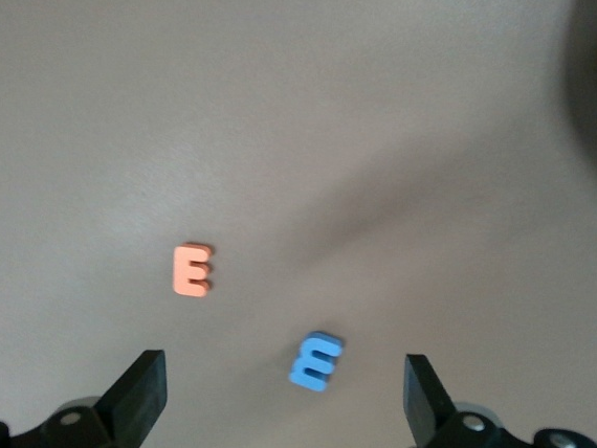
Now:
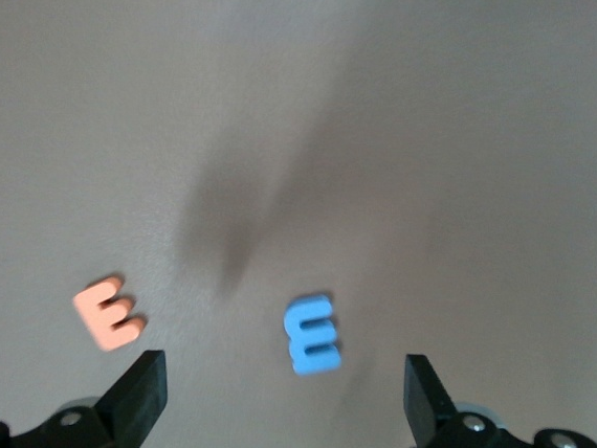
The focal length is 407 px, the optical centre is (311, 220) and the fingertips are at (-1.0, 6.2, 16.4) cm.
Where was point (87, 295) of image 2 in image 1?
[184, 252]
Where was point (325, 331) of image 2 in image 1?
[326, 364]
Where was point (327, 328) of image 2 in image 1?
[328, 363]
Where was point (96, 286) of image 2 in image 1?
[194, 249]
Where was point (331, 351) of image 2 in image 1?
[321, 379]
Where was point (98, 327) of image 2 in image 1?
[180, 276]
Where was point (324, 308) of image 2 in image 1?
[334, 349]
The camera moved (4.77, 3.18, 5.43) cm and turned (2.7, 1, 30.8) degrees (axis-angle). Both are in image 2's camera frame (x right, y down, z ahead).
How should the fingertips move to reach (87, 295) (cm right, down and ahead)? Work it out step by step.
Match in image 1: (184, 252)
Lens distortion: small
With the camera's turn undone = (184, 252) rotated by (-2.7, -1, -30.8) degrees = (215, 334)
Shift in x = 215 - 87 = 128 px
Pixels from centre = 215 - 311 = -96 px
Depth = (focal length * move right - pixels from centre * move ahead) / shift = (407 * 4.77 - (-96) * 5.43) / 128 = (1941.39 - (-521.28)) / 128 = 2462.67 / 128 = 19.2 cm
Right of the camera = (x - centre x) * depth / focal length = (87 - 311) * 19.2 / 407 = -10.6 cm
Down from the camera = (y - centre y) * depth / focal length = (295 - 220) * 19.2 / 407 = 3.5 cm
Offset = (right, down, depth) - fingertips = (-10.6, 3.5, 19.2) - (-1.0, 6.2, 16.4) = (-9.6, -2.7, 2.8) cm
Would the fingertips close on that exact spot? no
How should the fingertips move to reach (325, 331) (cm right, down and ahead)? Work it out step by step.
Match in image 1: (326, 364)
Lens distortion: small
With the camera's turn undone = (326, 364) rotated by (-2.7, -1, -30.8) degrees = (397, 358)
Shift in x = 397 - 325 = 72 px
Pixels from centre = 397 - 311 = 86 px
Depth = (focal length * move right - pixels from centre * move ahead) / shift = (407 * 4.77 - 86 * 5.43) / 72 = (1941.39 - 466.98) / 72 = 1474.41 / 72 = 20.5 cm
Right of the camera = (x - centre x) * depth / focal length = (325 - 311) * 20.5 / 407 = 0.7 cm
Down from the camera = (y - centre y) * depth / focal length = (331 - 220) * 20.5 / 407 = 5.6 cm
Offset = (right, down, depth) - fingertips = (0.7, 5.6, 20.5) - (-1.0, 6.2, 16.4) = (1.7, -0.6, 4.1) cm
Would the fingertips close on that exact spot? no
